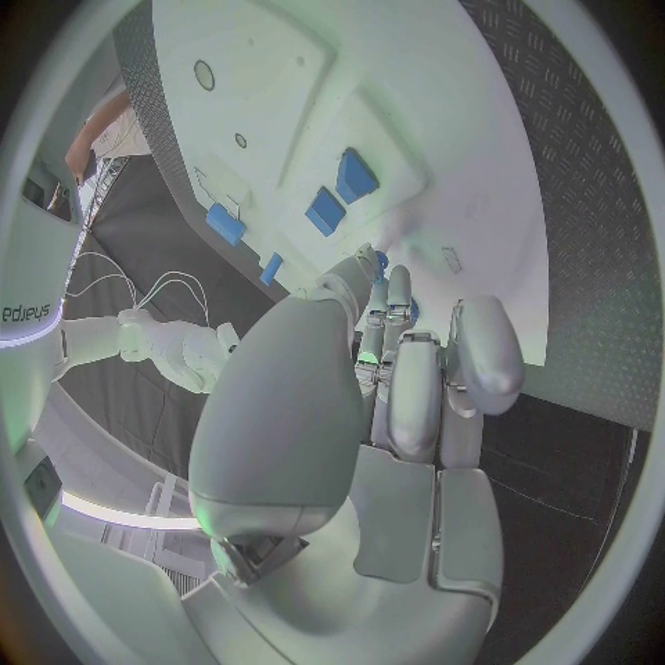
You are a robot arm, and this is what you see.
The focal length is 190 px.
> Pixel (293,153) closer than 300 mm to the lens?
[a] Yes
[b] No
a
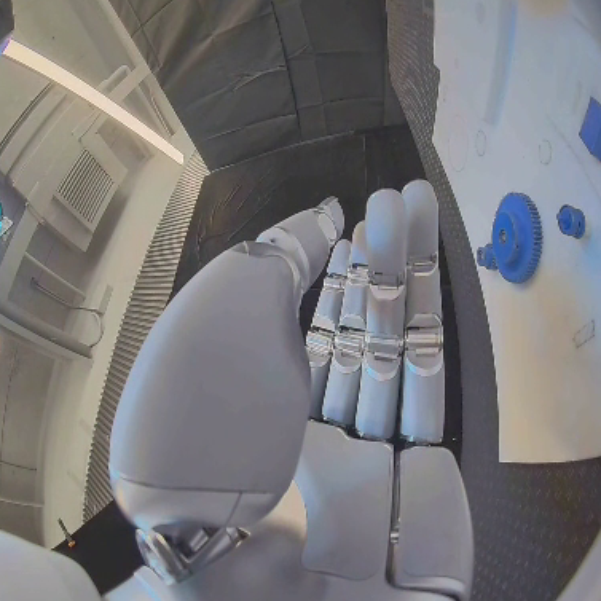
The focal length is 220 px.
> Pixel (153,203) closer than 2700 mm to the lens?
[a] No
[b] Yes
b
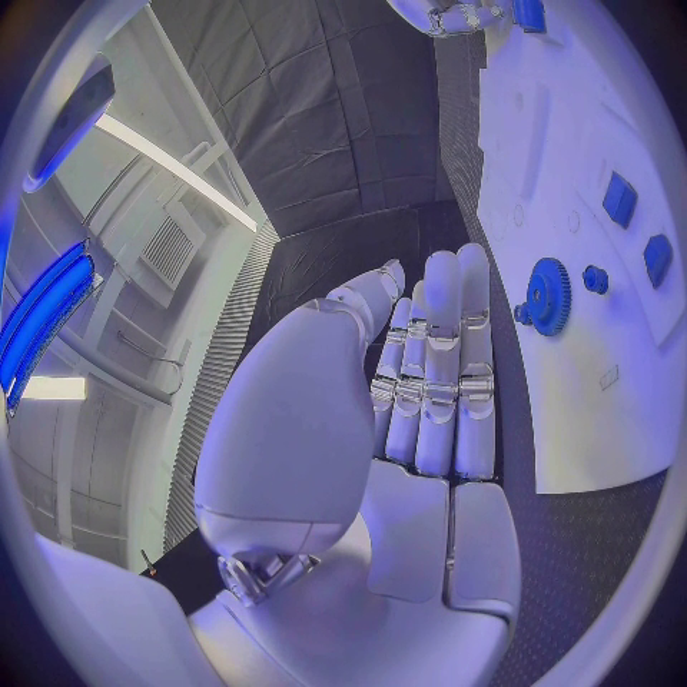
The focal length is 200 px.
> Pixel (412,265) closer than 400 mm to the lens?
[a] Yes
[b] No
b
